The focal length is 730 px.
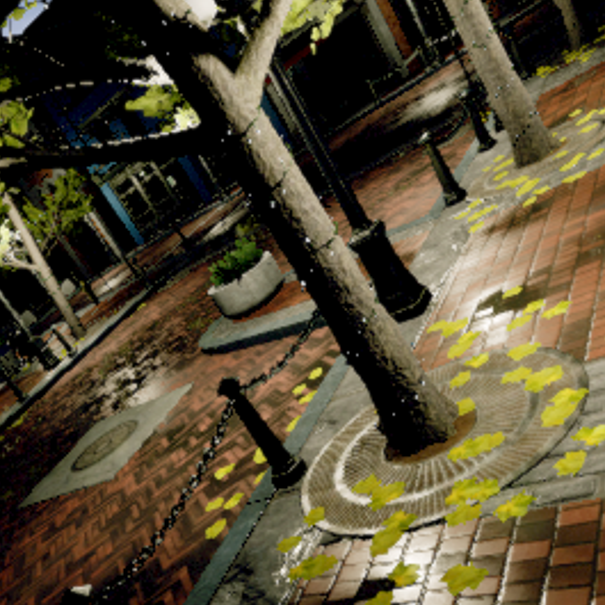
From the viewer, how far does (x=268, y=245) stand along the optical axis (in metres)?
15.9

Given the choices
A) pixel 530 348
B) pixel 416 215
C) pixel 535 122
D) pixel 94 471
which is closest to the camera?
pixel 530 348

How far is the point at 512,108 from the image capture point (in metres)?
9.00

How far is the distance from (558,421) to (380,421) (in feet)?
3.61

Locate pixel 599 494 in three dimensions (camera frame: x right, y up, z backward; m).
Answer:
(1.33, -0.88, -3.39)

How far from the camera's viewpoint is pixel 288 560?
4.17m

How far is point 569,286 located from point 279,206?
2575 mm

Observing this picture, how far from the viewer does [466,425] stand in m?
4.53

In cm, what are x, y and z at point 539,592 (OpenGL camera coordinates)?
(99, -122, -303)

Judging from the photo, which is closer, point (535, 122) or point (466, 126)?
point (535, 122)

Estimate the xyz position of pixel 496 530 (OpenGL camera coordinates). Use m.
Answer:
(0.93, -1.12, -3.54)

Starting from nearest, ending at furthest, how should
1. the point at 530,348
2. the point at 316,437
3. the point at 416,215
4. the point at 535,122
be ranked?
the point at 530,348 → the point at 316,437 → the point at 535,122 → the point at 416,215

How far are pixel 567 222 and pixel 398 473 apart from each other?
340 centimetres

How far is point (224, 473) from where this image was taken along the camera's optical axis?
622cm

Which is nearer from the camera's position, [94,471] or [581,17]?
[94,471]

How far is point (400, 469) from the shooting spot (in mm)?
4458

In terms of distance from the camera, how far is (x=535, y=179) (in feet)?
27.9

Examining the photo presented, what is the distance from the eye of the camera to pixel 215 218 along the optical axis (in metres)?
28.8

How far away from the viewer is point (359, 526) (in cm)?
410

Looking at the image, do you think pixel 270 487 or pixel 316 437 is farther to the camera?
pixel 316 437

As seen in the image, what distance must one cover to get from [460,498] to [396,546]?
1.37ft

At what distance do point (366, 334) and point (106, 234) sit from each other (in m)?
38.2

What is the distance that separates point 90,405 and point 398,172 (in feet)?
23.4
